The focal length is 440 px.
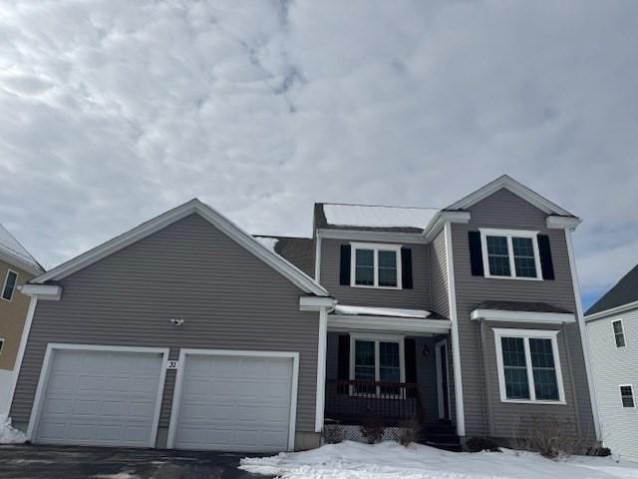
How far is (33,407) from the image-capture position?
10195 millimetres

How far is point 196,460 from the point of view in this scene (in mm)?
8617

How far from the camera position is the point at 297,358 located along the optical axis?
10.6 metres

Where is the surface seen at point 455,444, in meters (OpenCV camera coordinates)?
(3.54, 5.33, 11.34)

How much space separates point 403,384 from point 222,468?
5.84 m

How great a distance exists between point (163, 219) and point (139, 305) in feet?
7.81

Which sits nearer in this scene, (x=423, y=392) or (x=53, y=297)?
(x=53, y=297)

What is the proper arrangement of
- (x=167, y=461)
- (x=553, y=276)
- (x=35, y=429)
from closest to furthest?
(x=167, y=461)
(x=35, y=429)
(x=553, y=276)

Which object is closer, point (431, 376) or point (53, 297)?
point (53, 297)

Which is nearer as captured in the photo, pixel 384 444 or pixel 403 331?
pixel 384 444

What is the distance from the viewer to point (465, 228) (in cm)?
1349

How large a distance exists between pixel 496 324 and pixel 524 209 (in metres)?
4.09

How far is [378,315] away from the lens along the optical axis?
41.8ft

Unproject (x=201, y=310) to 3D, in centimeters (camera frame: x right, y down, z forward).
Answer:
(-298, 181, 1109)

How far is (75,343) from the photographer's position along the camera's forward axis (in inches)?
424

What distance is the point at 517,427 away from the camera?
1120 centimetres

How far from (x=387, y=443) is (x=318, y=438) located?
5.94 feet

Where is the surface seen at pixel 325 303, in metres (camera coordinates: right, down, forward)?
(0.16, 1.61, 10.93)

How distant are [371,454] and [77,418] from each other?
272 inches

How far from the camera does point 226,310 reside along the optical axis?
11.1 m

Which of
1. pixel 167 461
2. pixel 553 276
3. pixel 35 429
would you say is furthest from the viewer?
pixel 553 276

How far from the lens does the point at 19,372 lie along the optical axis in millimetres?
10500

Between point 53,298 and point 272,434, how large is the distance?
649 cm
